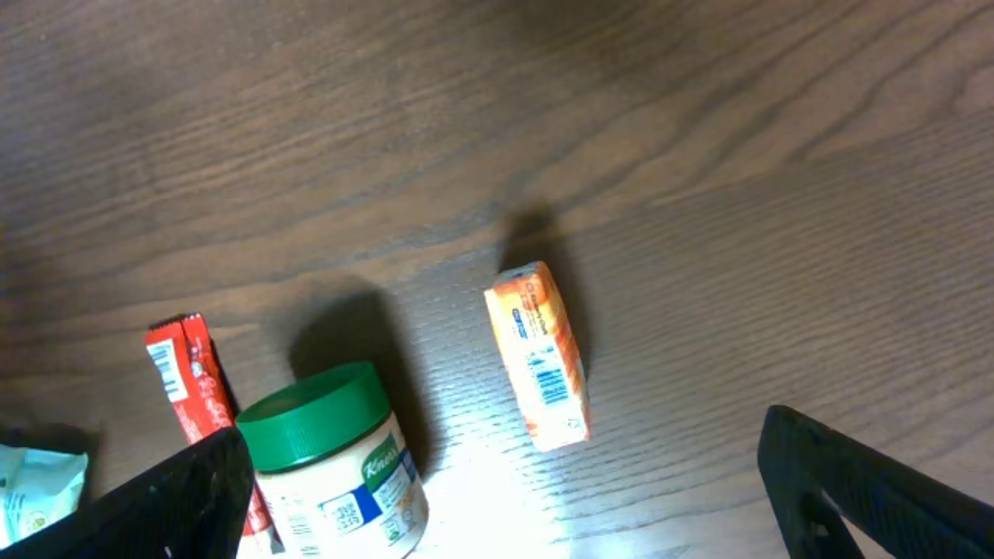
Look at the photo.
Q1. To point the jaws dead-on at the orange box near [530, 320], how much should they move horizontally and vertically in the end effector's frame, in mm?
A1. It's 15 millimetres to the right and 30 millimetres down.

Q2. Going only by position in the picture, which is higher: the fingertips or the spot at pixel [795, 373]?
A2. In the picture, the spot at pixel [795, 373] appears higher than the fingertips.

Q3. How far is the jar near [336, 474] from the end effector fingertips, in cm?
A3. 13.9 centimetres from the fingertips.

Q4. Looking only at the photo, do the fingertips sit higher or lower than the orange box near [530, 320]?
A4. The fingertips are lower in the photo.

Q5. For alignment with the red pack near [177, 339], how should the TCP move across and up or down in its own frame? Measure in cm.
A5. The alignment correction needed for the red pack near [177, 339] in the gripper frame is 17.0 centimetres to the left and 7.1 centimetres down.

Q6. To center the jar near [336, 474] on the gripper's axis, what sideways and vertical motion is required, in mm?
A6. To line the gripper up with the jar near [336, 474] in its own frame, it should move 65 millimetres to the left and 90 millimetres down.

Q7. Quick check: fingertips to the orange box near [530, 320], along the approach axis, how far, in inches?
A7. Approximately 4.3 inches.

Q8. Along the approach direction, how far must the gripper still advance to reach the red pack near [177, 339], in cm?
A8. Estimated 15.8 centimetres.

